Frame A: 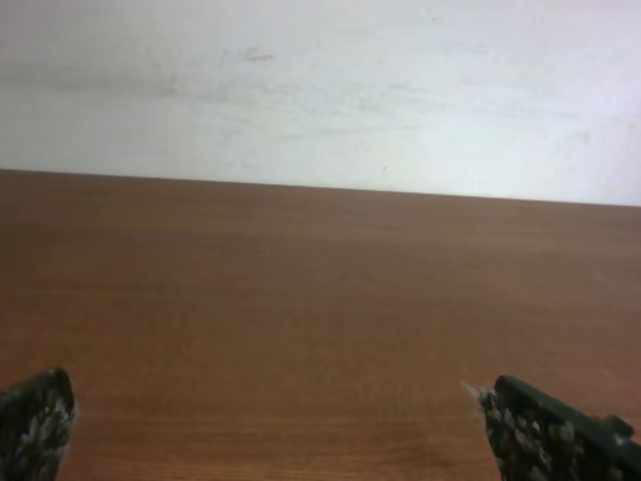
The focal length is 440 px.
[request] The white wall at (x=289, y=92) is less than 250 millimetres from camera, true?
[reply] no
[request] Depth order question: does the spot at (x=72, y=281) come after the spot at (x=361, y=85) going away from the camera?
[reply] no
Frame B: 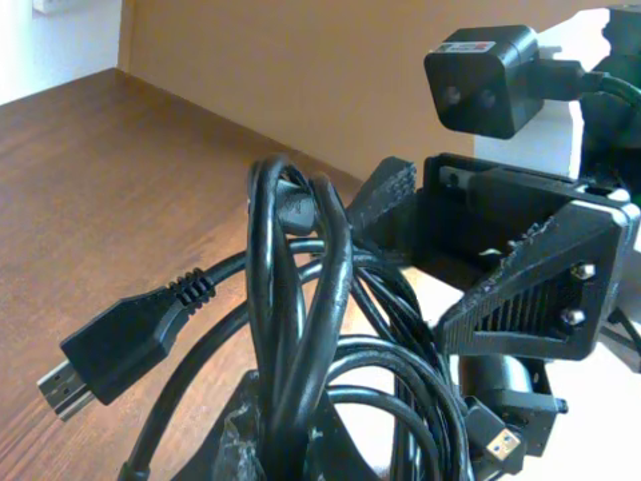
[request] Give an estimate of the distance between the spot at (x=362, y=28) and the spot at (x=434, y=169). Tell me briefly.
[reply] The distance is about 619 millimetres.
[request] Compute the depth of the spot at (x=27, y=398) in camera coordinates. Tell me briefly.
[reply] I'd estimate 361 millimetres.
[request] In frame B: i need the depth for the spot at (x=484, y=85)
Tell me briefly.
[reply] Close to 185 millimetres.
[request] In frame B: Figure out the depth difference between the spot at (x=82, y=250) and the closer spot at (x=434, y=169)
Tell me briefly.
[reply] The spot at (x=82, y=250) is farther by 263 millimetres.
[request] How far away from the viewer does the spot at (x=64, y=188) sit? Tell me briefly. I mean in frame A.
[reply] Its depth is about 543 millimetres.
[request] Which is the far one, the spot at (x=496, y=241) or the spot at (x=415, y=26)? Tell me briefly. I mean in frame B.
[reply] It would be the spot at (x=415, y=26).
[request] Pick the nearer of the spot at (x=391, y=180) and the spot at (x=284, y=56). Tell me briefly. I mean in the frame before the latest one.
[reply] That's the spot at (x=284, y=56).
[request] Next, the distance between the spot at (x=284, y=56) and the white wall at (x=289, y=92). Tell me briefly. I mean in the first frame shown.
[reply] roughly 44 millimetres
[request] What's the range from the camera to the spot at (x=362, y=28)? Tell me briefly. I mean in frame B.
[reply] The depth is 766 millimetres.
